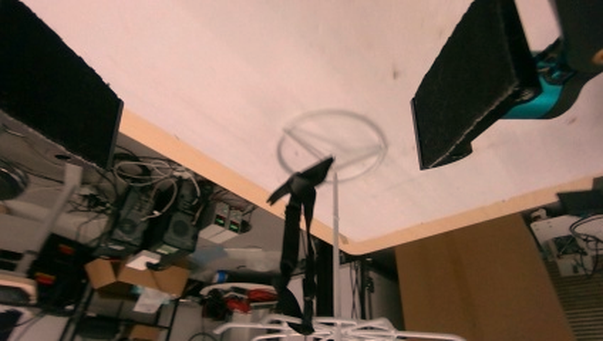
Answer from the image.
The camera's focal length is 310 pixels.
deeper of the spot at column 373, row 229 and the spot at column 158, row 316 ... The spot at column 158, row 316.
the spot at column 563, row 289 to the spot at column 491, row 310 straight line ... 0.8 m.
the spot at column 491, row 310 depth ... 1.6 m.
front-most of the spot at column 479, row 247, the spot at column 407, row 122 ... The spot at column 407, row 122.
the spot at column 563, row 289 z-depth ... 1.9 m.
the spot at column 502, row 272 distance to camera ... 1.6 m.
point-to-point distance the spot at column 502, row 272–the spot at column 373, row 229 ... 1.5 m.
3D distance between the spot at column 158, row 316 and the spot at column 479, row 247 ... 2.8 m.
